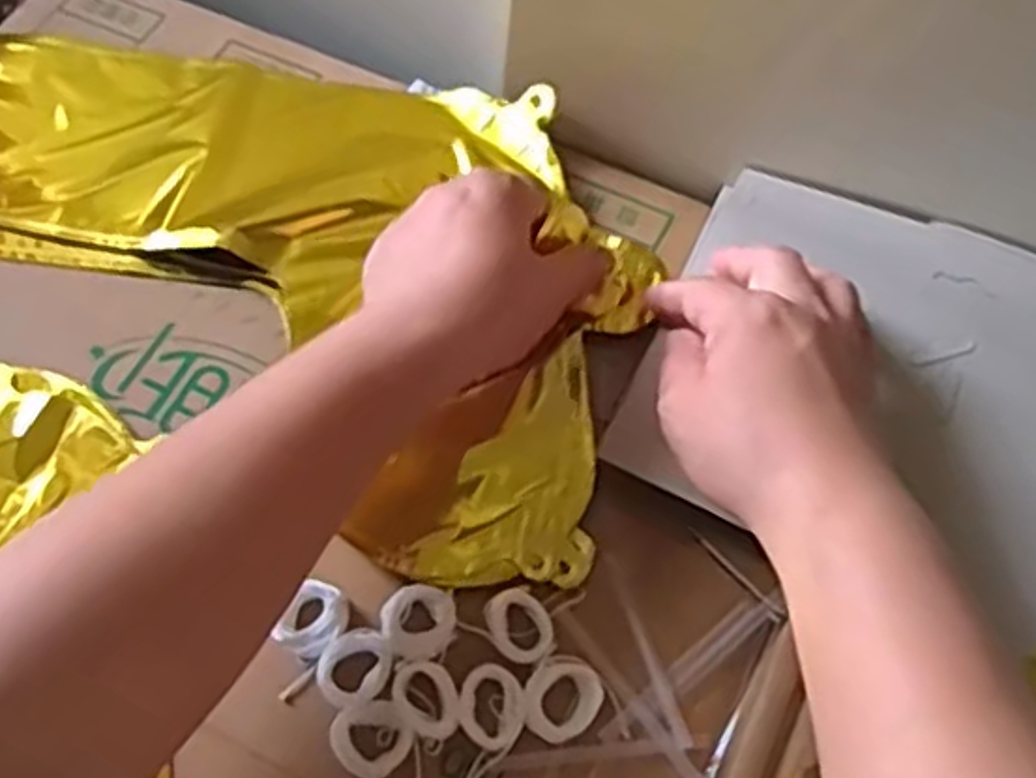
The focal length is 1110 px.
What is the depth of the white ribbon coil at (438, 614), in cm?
41.5
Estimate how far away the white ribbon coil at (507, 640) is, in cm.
41.4
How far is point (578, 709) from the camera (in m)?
0.401
